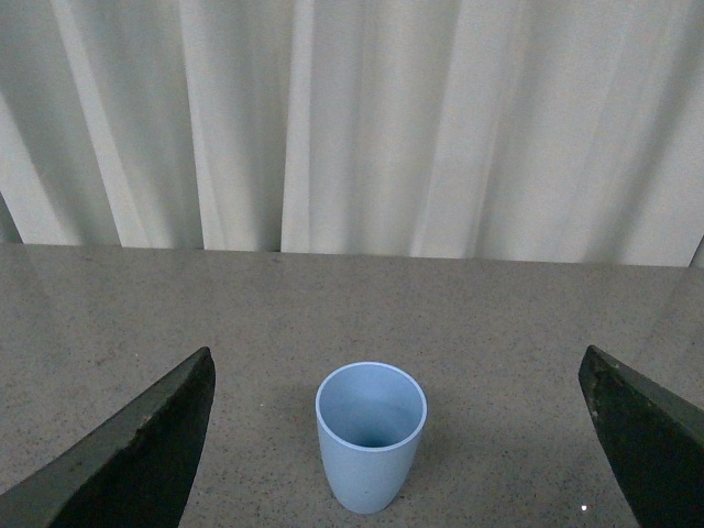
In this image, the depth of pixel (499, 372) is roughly 0.478 meters.
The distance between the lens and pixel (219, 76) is 0.556 meters.
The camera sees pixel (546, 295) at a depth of 0.614 meters.
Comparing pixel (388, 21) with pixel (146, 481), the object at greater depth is pixel (388, 21).
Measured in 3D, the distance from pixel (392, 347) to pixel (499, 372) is 0.122 meters.
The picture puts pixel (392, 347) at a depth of 0.512 meters.
